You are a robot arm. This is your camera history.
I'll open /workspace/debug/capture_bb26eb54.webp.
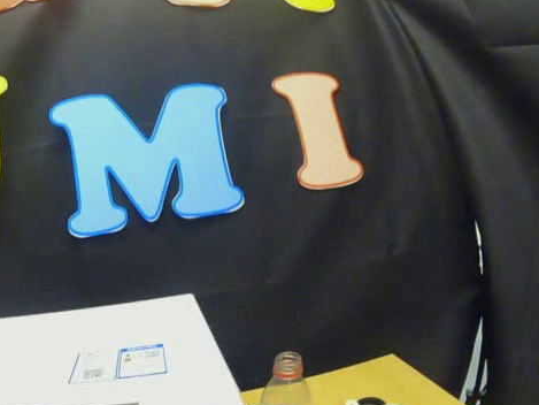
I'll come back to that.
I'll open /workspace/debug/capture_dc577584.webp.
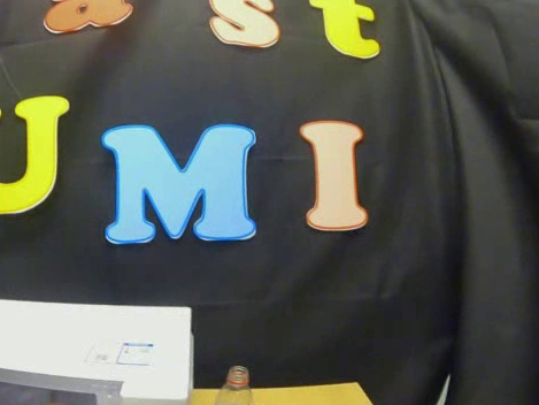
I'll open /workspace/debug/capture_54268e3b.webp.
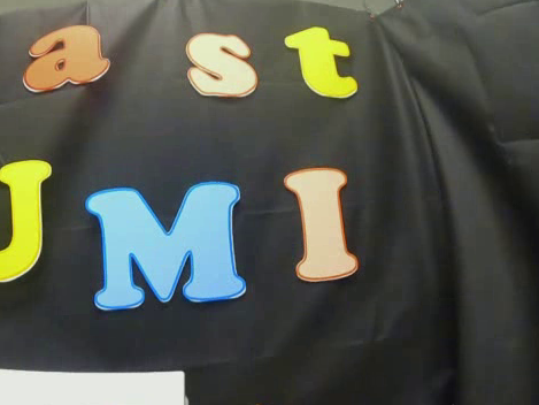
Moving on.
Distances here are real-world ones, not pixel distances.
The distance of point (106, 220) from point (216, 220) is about 9.8 inches.
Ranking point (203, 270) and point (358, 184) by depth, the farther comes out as point (358, 184).
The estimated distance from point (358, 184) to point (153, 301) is 23.9 inches.
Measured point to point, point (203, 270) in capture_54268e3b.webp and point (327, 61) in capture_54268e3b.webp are 29.7 inches apart.
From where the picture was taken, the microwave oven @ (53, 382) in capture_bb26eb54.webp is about 9.0 inches away.
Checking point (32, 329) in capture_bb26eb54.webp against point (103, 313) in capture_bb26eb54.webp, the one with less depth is point (32, 329) in capture_bb26eb54.webp.
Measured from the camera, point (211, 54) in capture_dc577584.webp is 33.0 inches away.
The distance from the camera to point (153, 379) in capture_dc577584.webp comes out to 14.1 inches.
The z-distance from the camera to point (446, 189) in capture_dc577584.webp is 38.0 inches.
